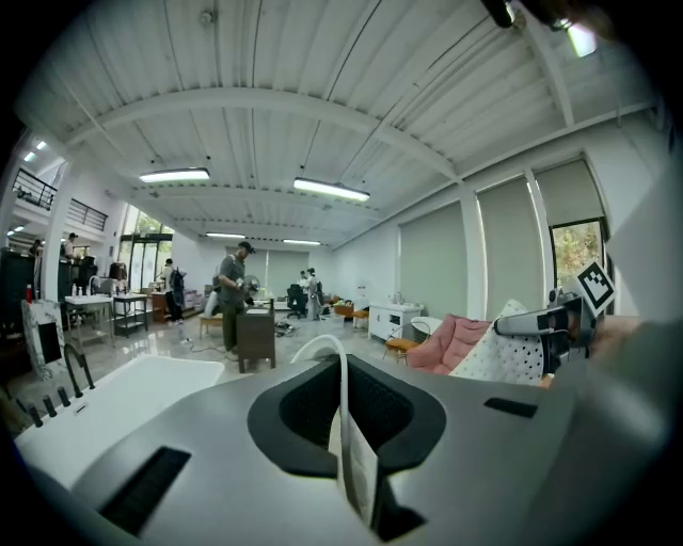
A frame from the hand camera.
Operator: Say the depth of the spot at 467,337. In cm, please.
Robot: 121cm
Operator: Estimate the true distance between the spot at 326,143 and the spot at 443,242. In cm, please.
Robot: 243cm
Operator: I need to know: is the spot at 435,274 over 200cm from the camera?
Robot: yes
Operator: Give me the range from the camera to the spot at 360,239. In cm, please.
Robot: 493cm
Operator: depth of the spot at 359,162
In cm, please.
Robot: 212cm
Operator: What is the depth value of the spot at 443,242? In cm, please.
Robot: 256cm
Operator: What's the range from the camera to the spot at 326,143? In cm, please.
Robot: 175cm
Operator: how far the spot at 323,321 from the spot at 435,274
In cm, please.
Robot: 304cm
